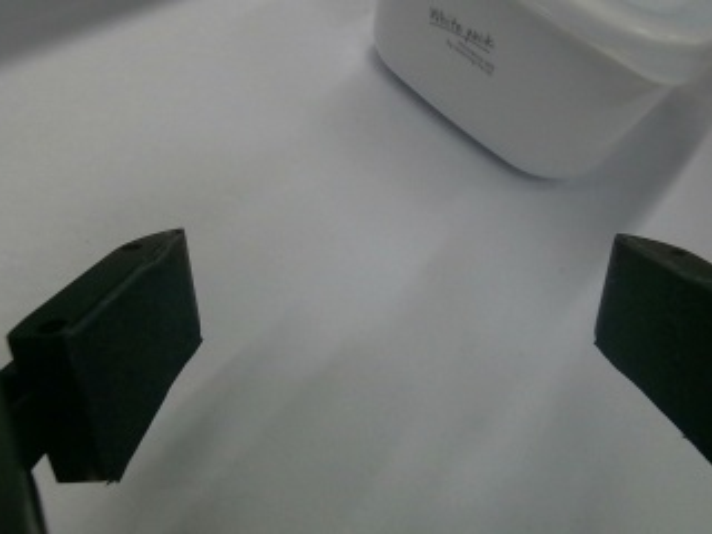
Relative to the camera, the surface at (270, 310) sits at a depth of 13.5 cm.
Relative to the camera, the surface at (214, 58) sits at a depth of 18.3 cm.
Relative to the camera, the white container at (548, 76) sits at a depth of 14.4 cm.
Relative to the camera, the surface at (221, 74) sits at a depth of 17.9 cm.
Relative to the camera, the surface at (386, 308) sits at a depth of 14.1 cm.
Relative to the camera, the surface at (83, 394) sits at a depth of 6.6 cm.
